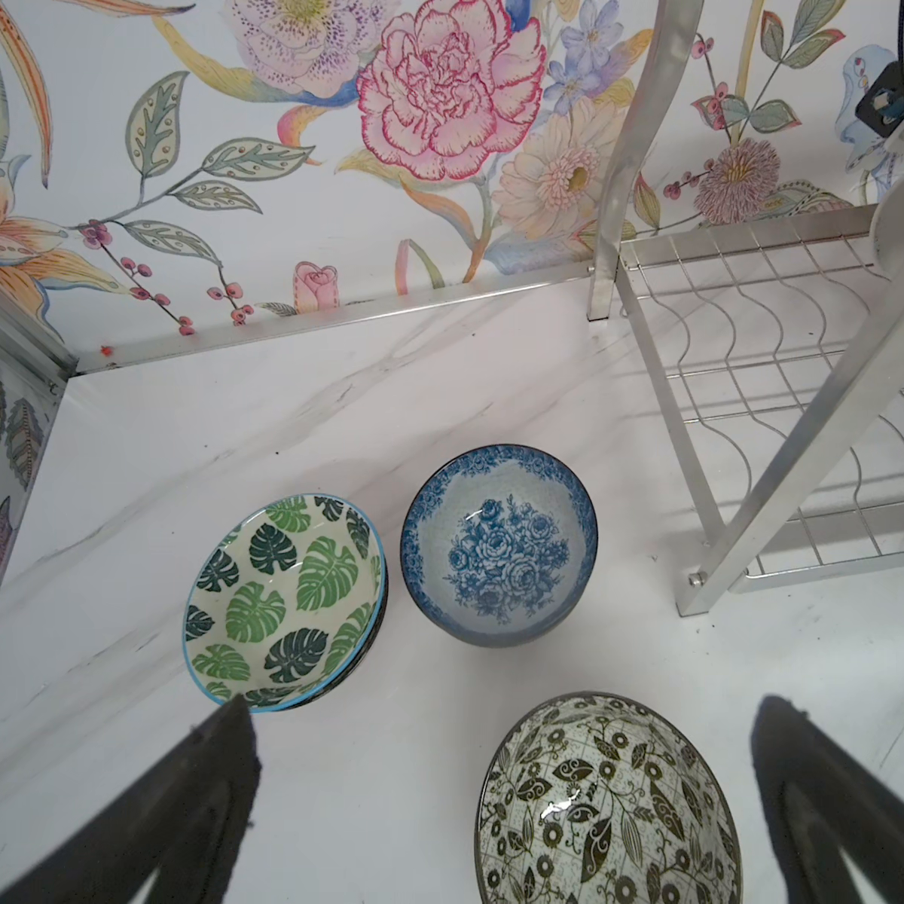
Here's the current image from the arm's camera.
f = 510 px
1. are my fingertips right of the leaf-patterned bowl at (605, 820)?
nope
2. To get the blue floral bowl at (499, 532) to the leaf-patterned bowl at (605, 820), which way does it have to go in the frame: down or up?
down
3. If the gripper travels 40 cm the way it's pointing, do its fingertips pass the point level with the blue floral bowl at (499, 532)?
yep
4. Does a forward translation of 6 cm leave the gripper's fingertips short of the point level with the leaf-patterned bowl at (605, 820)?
yep
